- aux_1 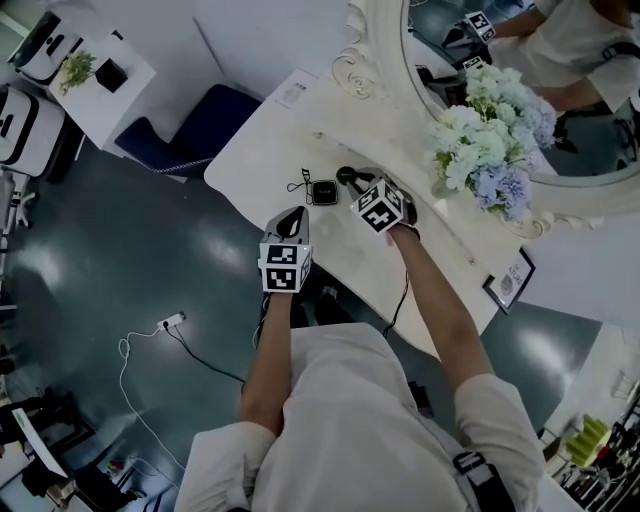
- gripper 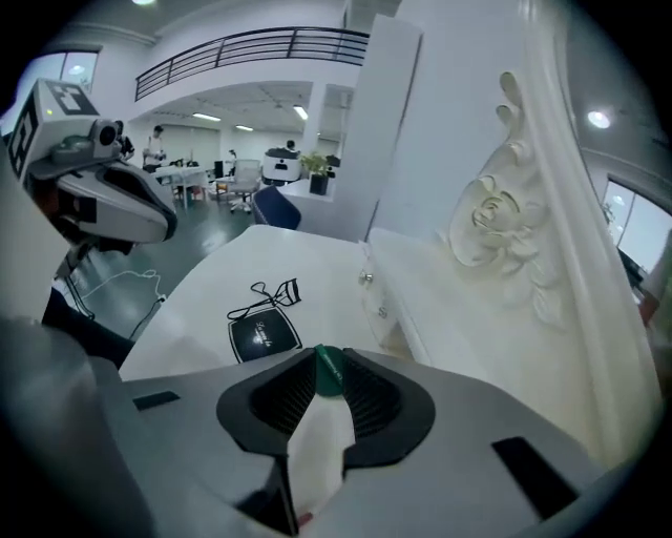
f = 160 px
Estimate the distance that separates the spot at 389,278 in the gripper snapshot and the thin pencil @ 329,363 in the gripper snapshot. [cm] 10.9
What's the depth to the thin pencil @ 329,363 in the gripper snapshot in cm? 15.2
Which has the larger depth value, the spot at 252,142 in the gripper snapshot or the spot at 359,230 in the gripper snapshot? spot at 252,142 in the gripper snapshot
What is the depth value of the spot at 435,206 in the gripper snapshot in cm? 33.9
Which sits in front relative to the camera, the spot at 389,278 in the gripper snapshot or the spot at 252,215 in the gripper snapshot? spot at 389,278 in the gripper snapshot
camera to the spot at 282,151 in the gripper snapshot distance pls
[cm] 180.1
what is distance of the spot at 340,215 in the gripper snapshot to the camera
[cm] 89.8
